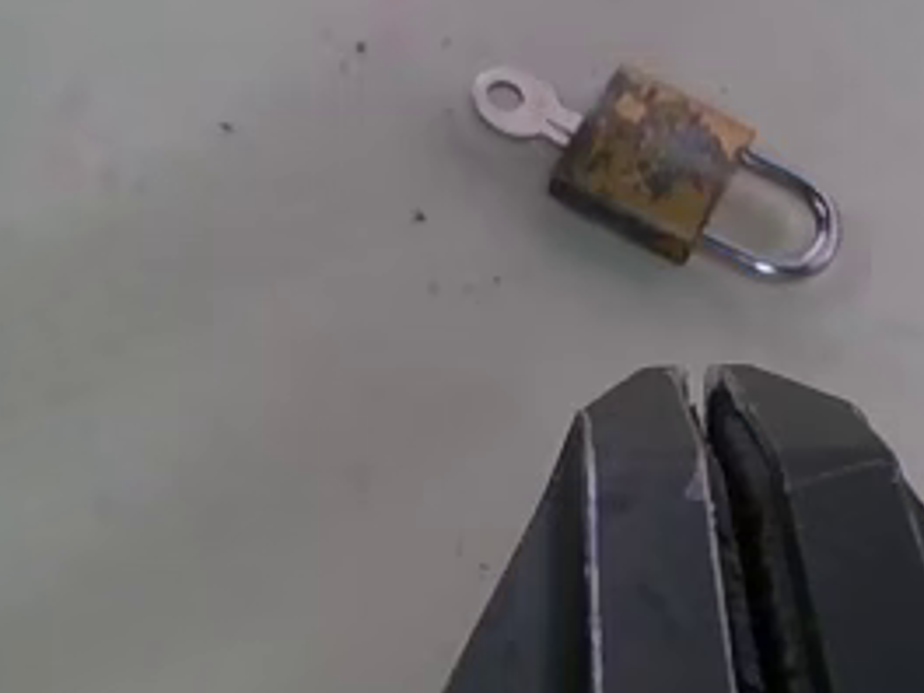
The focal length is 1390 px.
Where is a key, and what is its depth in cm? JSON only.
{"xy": [519, 99], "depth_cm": 21.1}
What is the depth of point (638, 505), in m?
0.073
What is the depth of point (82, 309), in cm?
18.0
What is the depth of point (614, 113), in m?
0.203
